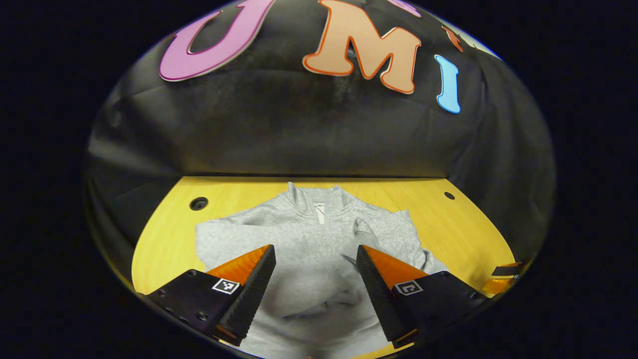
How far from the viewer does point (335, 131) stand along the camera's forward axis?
1.160ft

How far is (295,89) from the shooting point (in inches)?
10.47

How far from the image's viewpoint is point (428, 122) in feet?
1.195

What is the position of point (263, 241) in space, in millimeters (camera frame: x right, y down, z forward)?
(-85, 102, 217)

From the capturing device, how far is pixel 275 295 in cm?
15.2

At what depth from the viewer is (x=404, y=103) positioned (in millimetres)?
322

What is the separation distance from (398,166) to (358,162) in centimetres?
15.1

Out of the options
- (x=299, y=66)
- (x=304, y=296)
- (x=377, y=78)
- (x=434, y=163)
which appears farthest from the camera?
(x=434, y=163)

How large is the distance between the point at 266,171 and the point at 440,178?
0.722 metres

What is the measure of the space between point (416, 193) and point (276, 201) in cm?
43.0

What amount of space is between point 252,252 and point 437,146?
1.975 ft

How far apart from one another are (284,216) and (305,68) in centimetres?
33.2

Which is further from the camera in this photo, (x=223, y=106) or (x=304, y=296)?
(x=223, y=106)

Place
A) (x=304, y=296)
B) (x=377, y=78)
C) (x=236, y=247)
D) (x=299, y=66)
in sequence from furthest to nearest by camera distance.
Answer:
(x=377, y=78)
(x=299, y=66)
(x=236, y=247)
(x=304, y=296)

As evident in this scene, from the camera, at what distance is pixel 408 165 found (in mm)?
468

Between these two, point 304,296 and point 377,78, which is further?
point 377,78

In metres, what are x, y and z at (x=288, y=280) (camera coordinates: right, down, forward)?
(-0.042, 0.154, 0.176)

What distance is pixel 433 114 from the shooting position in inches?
13.77

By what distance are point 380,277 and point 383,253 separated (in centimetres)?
3.8

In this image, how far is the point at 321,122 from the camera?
0.332 meters

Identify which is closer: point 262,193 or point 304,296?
point 304,296

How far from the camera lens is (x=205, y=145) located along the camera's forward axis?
0.302 metres

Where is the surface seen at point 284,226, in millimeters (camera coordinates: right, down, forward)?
(-60, 88, 262)
